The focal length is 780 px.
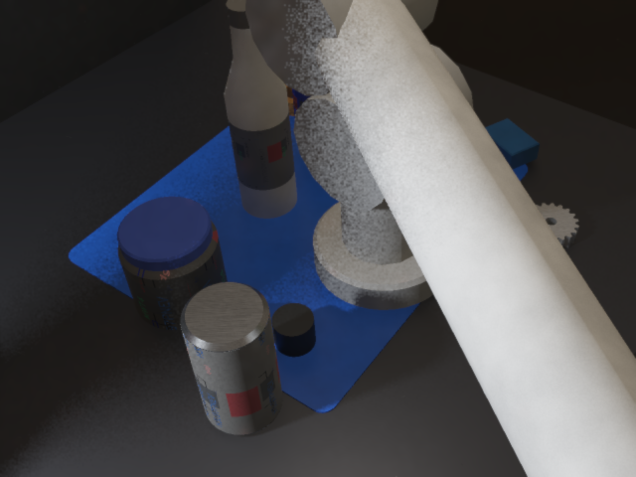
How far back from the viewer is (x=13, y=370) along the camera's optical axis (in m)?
0.697

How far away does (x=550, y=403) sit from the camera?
0.381 meters

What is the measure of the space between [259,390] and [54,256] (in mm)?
316

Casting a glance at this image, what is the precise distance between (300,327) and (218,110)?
1.267 ft

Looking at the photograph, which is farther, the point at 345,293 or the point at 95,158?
the point at 95,158

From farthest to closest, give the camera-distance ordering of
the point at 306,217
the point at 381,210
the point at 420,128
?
the point at 306,217 > the point at 381,210 > the point at 420,128

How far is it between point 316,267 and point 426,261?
0.296 m

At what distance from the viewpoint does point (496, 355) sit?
408mm

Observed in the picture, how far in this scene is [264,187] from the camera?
0.784 m

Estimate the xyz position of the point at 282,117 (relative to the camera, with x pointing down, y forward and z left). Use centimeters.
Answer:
(-11.5, 74.0, 3.4)

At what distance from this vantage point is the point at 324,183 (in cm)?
65.8

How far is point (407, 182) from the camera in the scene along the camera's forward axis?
472 mm

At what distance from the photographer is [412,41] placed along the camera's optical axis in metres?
0.526

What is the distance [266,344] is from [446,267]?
186 millimetres

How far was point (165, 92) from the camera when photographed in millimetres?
993

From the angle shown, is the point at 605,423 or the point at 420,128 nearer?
the point at 605,423

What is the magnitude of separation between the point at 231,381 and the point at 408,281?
0.201 m

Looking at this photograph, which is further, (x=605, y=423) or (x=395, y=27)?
(x=395, y=27)

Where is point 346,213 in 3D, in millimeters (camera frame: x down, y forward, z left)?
(-23, 694, -25)

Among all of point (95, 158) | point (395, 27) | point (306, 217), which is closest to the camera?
point (395, 27)

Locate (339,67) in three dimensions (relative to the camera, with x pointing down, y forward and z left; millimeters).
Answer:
(-118, 535, -15)

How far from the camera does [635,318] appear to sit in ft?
2.296

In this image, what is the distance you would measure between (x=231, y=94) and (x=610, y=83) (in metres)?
2.098
